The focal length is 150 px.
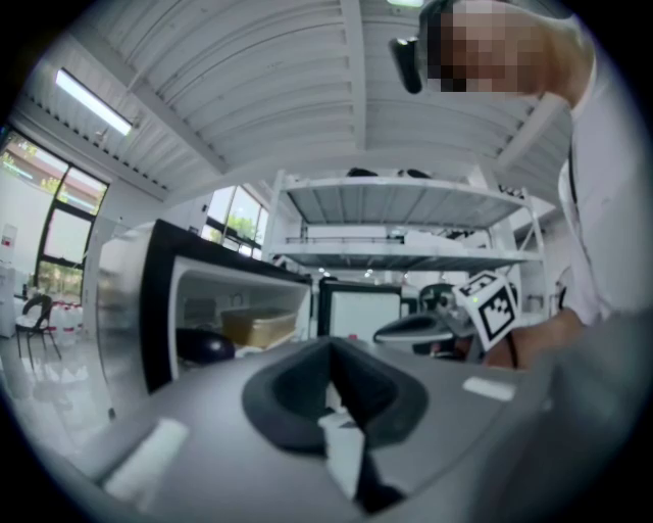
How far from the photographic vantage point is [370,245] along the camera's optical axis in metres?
0.749

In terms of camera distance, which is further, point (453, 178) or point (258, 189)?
point (258, 189)

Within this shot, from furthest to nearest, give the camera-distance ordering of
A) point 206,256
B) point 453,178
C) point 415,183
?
point 453,178 → point 415,183 → point 206,256

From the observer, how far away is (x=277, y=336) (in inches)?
10.21

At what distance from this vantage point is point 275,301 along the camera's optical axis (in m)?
0.445

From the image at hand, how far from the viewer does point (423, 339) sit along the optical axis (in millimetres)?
157

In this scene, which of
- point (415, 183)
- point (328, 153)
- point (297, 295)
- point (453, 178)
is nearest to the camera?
point (297, 295)

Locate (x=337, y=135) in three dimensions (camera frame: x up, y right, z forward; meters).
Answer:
(1.439, 0.106, 1.465)

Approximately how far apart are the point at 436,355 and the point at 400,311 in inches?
19.56

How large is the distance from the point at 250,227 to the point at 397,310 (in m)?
6.284

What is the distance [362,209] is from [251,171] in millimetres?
1583

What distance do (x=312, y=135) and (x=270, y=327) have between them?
1994mm

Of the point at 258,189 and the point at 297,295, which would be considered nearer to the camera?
the point at 297,295

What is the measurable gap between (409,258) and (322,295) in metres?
0.679

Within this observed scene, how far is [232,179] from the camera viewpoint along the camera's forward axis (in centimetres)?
184.5

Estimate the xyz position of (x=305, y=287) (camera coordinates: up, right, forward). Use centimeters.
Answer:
(-7.5, -6.4, 43.3)

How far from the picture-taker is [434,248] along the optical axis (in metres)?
0.701

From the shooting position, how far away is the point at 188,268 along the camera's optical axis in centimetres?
9.9

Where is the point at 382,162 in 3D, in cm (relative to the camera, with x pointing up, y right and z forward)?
(112.1, 61.6, 152.3)

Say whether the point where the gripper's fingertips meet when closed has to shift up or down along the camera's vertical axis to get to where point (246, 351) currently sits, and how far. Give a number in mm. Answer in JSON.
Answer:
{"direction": "down", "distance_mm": 81}

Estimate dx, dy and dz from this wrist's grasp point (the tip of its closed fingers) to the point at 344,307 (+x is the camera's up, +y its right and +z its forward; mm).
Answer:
(-93, 43, 358)

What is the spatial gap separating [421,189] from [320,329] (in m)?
0.987

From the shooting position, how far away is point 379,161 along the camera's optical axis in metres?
1.512

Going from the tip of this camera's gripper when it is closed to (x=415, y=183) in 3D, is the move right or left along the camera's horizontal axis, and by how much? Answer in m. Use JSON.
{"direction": "right", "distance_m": 0.503}

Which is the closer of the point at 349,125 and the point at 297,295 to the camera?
the point at 297,295

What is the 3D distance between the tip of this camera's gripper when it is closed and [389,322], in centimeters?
53.6

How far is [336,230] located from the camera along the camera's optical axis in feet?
19.612
